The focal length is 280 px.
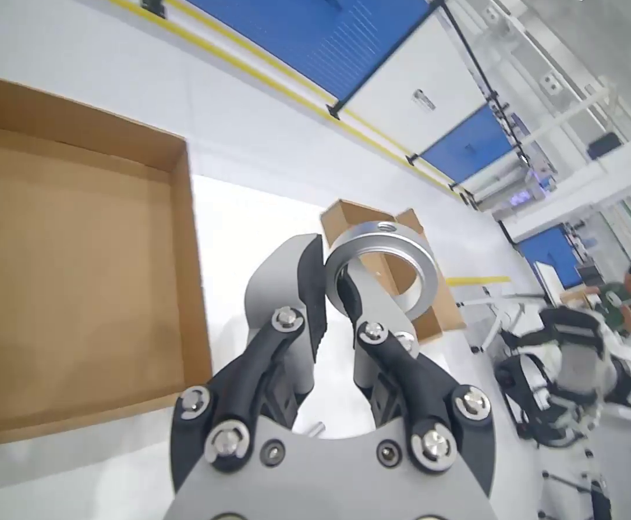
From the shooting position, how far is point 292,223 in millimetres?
578

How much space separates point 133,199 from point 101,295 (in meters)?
0.140

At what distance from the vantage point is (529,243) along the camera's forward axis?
461.2 cm

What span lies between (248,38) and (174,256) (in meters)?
1.840

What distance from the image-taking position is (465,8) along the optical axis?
3.350 m

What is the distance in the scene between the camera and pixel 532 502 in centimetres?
188.7

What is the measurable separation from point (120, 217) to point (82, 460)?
26.5 centimetres

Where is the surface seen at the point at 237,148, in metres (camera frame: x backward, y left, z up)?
(-1.458, 0.411, 0.585)

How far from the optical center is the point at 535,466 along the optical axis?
83.96 inches

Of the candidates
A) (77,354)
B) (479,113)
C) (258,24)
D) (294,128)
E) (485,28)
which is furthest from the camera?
(485,28)

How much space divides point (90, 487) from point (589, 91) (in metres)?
5.748

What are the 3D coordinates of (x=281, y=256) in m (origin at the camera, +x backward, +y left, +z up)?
(-0.114, 0.014, 0.001)

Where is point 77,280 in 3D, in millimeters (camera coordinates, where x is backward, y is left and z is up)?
(-294, 258, -22)

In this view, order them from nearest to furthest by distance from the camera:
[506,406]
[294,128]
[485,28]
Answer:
[294,128]
[506,406]
[485,28]

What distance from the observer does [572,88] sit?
3.544 meters

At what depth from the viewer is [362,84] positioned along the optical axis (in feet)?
6.965

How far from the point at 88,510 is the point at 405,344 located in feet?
1.065

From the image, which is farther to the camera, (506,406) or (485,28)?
(485,28)

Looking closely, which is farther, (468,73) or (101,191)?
(468,73)

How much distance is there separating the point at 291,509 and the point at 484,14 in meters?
5.245

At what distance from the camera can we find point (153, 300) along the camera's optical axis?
337mm

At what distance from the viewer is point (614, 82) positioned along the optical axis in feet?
10.519

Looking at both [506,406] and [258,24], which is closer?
[258,24]
